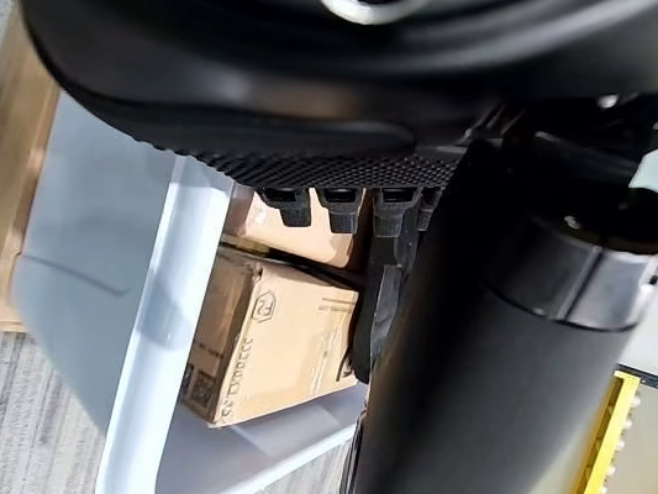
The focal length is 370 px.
Q: Which is further into the scene, the spot at pixel (62, 419) or the spot at pixel (489, 435)?
A: the spot at pixel (62, 419)
Q: Who's farther from the camera here, the spot at pixel (527, 445) or the spot at pixel (312, 315)?
A: the spot at pixel (312, 315)
Q: Tell me the distance from the viewpoint to the spot at pixel (477, 483).
A: ~0.063 m
Q: What's the length of the vector from the spot at pixel (527, 445) to the spot at pixel (477, 483)?
A: ~0.013 m
Q: How far does the camera sit from the spot at pixel (533, 311)?
A: ~0.049 m
Q: The spot at pixel (487, 114) is how far from the camera?
A: ~0.053 m
